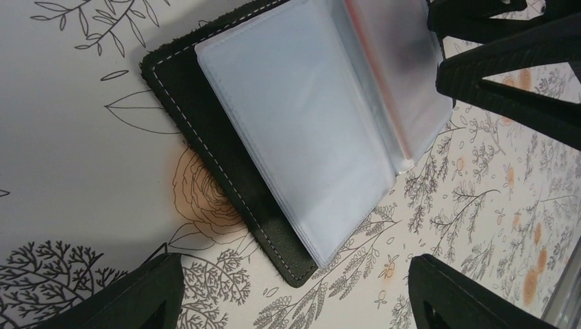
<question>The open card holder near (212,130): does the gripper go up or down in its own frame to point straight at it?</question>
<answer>The gripper should go up.</answer>
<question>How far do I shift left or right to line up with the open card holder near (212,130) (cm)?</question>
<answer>2.8 centimeters left or so.</answer>
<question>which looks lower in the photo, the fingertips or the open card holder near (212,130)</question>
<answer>The fingertips are lower in the photo.</answer>
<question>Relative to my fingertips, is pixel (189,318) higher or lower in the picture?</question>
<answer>In the picture, pixel (189,318) appears lower than the fingertips.</answer>
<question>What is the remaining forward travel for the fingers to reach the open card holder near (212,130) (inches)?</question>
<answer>0.8 inches along the approach axis.</answer>
